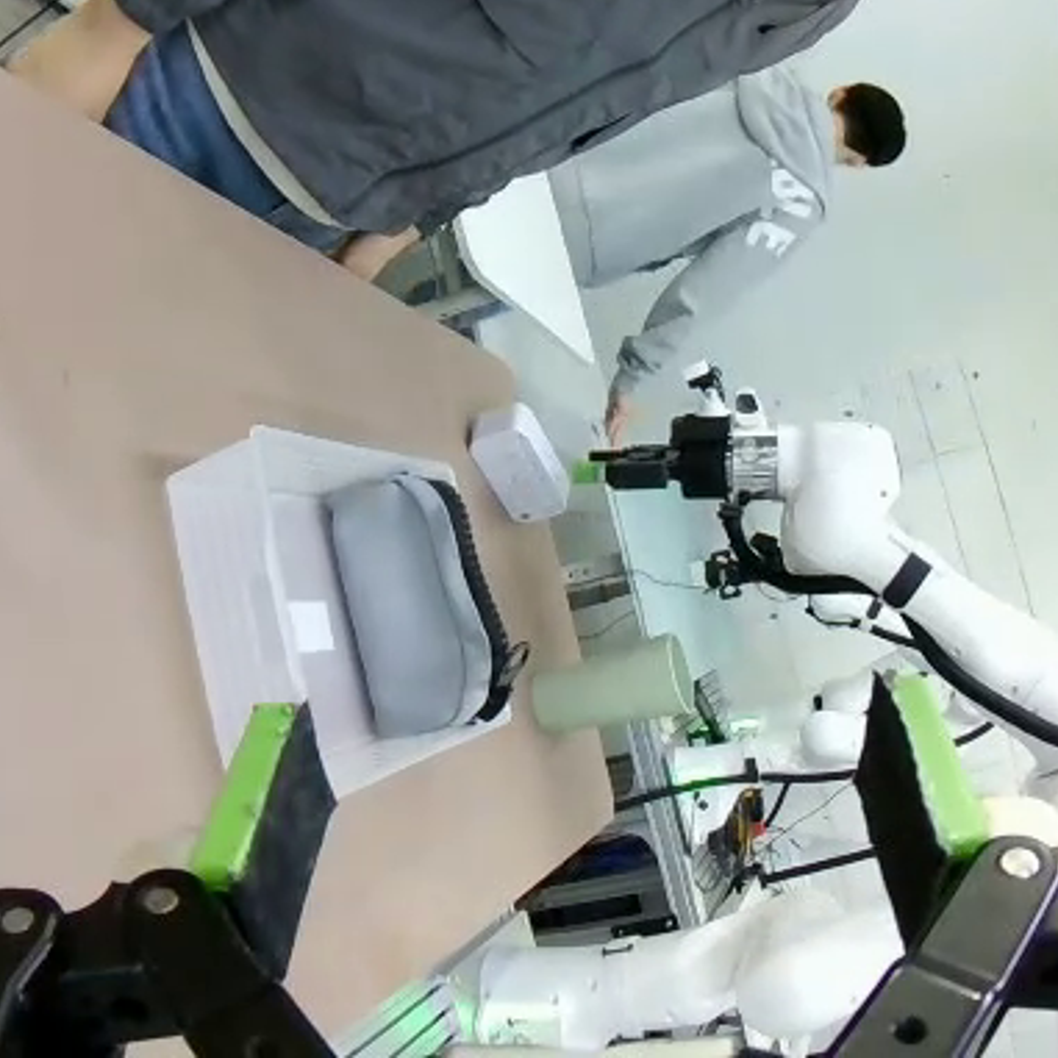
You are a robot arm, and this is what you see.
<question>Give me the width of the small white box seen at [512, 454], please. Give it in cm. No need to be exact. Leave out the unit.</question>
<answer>8</answer>
